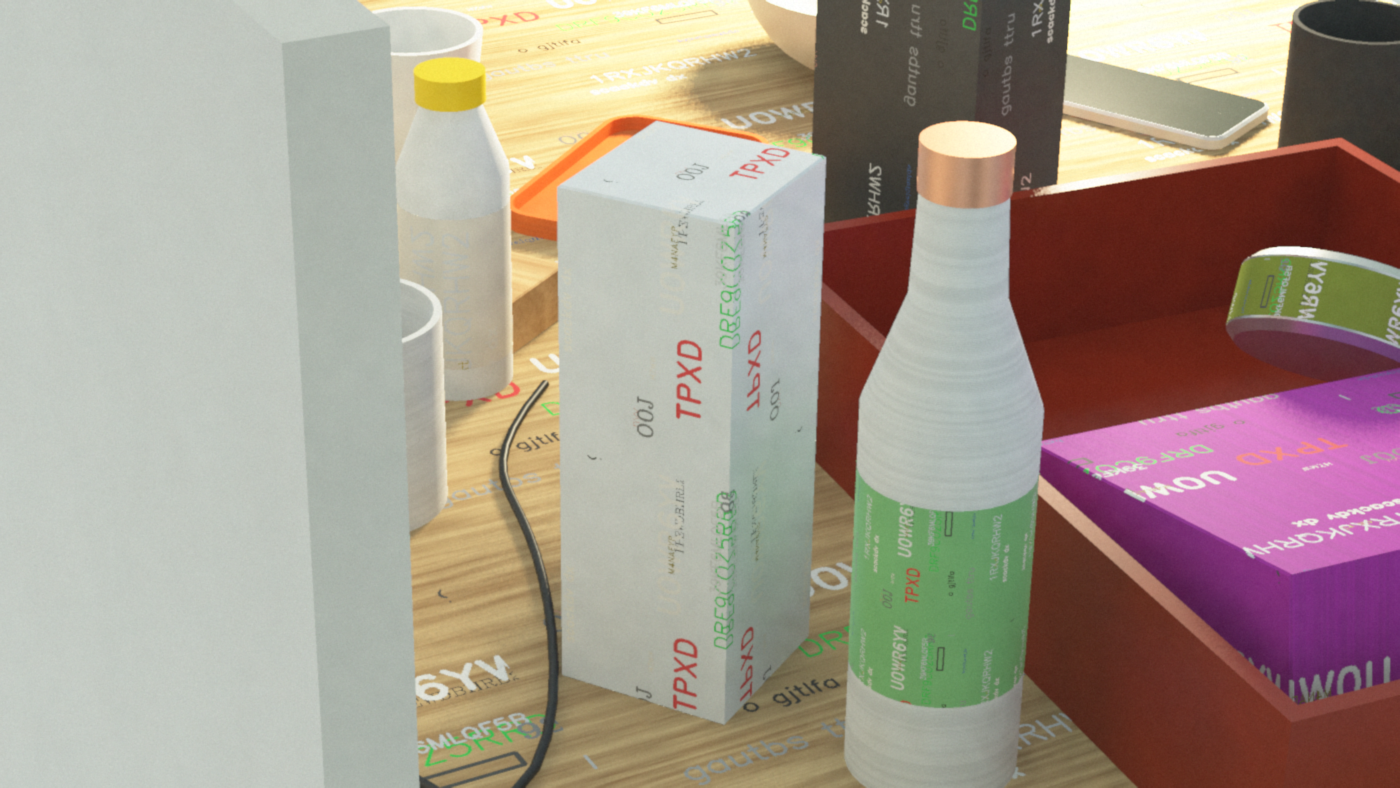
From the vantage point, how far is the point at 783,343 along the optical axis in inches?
38.05

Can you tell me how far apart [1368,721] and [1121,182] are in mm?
420

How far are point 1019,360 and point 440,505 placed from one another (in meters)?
0.314

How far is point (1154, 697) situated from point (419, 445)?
1.043 ft

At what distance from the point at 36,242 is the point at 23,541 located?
0.115 metres

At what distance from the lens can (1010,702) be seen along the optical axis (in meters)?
0.950

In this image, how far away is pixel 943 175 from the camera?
0.869 meters

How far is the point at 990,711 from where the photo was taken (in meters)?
0.944

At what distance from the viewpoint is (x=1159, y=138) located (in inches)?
59.03

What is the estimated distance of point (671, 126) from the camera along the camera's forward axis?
0.984m

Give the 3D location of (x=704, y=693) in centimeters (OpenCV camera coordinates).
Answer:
(0.2, 10.6, 99.5)

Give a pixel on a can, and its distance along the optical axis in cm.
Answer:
(1317,313), 110.5 cm

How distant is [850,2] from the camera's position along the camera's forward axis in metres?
1.289

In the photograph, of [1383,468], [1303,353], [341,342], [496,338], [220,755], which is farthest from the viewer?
[496,338]

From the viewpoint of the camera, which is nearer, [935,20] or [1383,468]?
[1383,468]

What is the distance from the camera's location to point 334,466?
523 mm

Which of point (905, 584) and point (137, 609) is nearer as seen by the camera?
point (137, 609)

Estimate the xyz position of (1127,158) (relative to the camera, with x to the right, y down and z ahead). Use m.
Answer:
(0.224, -0.123, 1.476)
